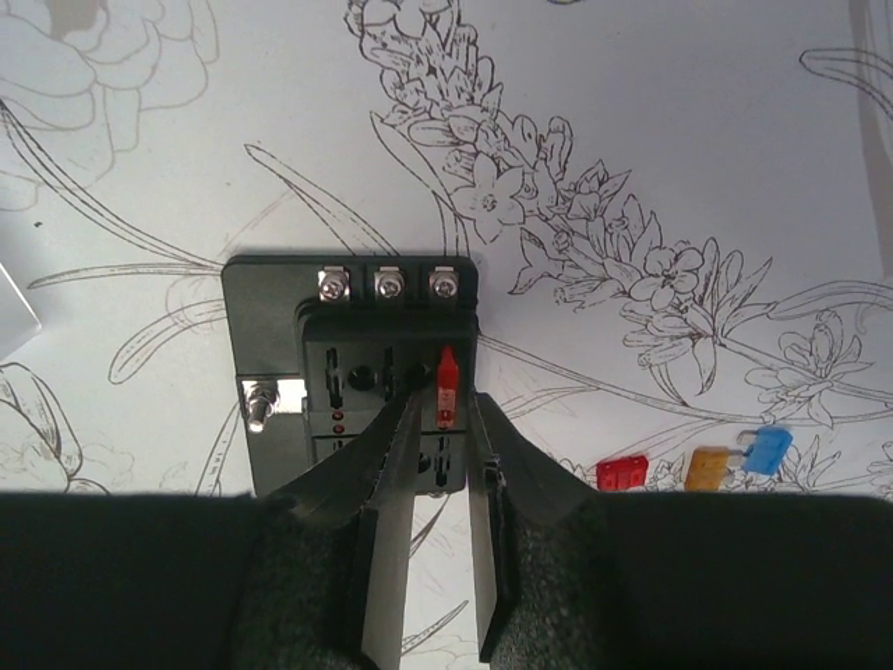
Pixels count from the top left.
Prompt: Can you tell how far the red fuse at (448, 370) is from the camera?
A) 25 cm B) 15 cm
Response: B

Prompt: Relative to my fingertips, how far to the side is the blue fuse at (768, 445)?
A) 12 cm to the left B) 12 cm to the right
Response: B

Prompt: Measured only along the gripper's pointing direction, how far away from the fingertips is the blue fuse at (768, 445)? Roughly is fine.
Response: 2 cm.

